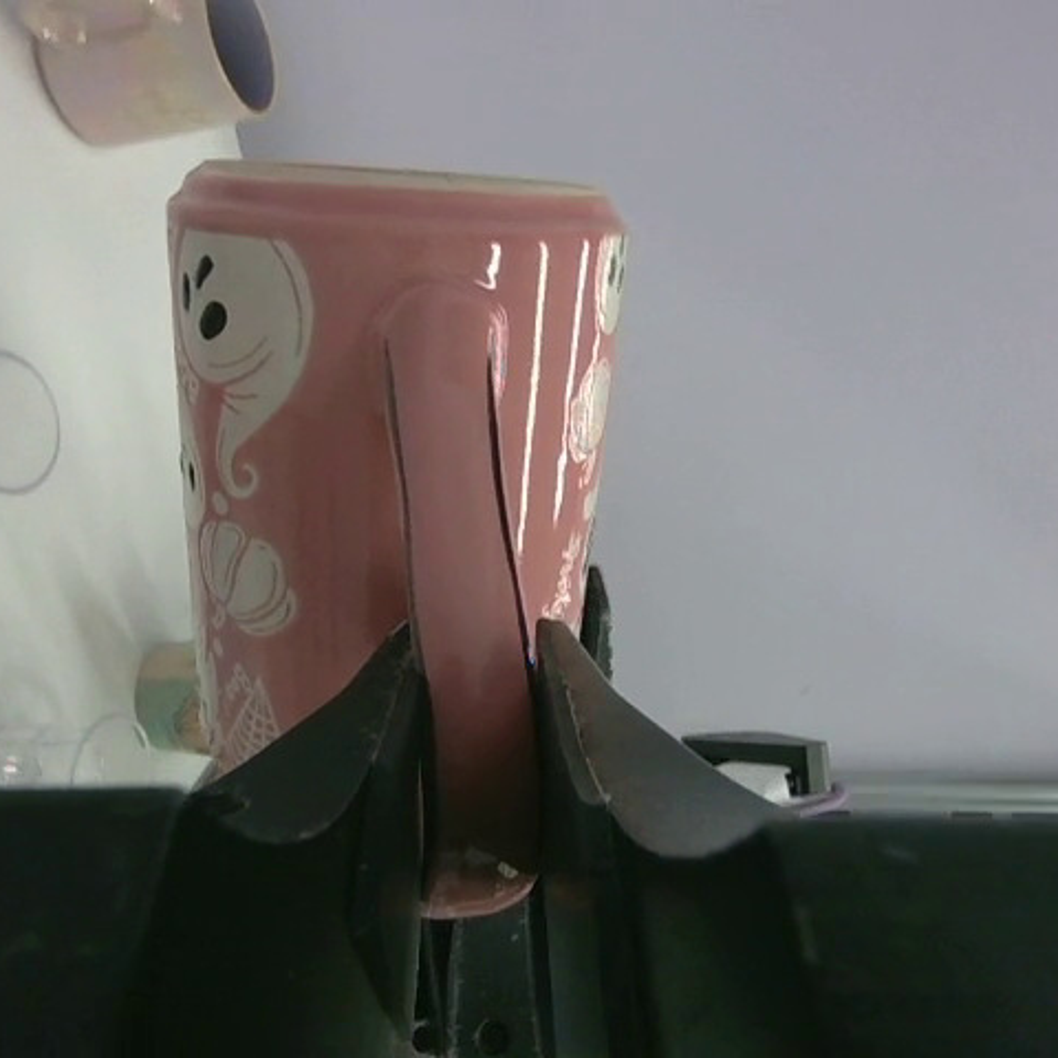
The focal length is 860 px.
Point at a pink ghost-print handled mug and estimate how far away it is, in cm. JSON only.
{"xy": [393, 336], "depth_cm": 12.9}
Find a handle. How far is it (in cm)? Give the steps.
Pixel: (468, 611)
Opposite edges: (439, 284), (487, 910)
Apparent size = √((487 - 439)² + (910 - 284)²) = 628 px
True size ≈ 9.1 cm
Distance from the camera = focal length · true size / apparent size = 860 · 9.1 / 628 = 12.5 cm
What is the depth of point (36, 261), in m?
0.495
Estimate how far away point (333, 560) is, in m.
0.146
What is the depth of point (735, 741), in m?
0.525
